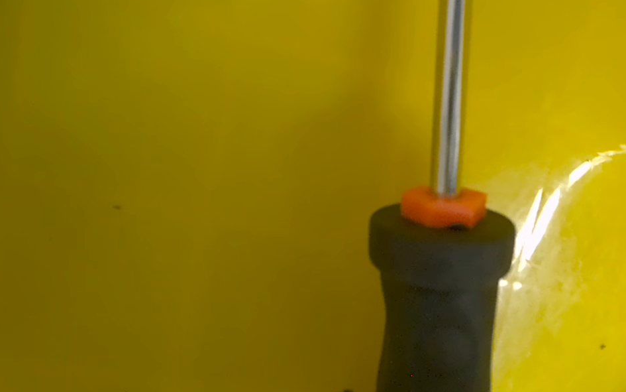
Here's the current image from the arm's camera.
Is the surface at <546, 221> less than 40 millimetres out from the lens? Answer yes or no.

No.

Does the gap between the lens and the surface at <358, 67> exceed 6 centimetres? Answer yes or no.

Yes.

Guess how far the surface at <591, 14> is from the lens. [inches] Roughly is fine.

3 inches.

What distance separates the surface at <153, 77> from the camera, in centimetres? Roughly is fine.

9 centimetres.

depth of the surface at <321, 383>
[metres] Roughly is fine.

0.11 metres.

